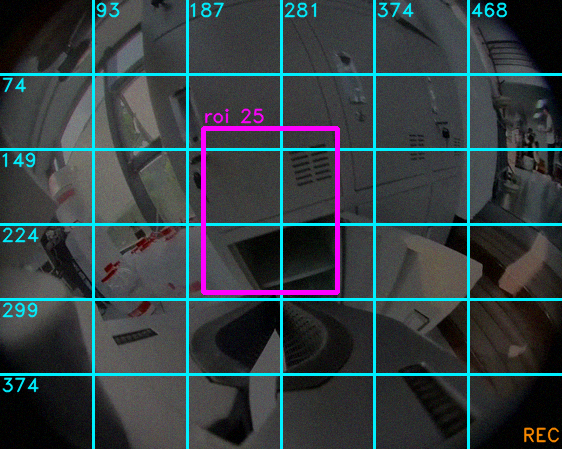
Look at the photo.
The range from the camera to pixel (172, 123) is 15 cm.
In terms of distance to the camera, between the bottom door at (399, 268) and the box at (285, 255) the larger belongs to the box.
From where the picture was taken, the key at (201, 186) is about 18 cm away.
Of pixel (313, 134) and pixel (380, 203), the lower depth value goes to pixel (313, 134).
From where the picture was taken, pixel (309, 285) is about 57 cm away.
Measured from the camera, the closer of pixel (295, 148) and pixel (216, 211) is pixel (295, 148).
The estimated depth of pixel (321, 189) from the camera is 23 cm.
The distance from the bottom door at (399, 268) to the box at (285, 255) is 38 cm.
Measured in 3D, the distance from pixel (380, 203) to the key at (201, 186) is 35 cm.
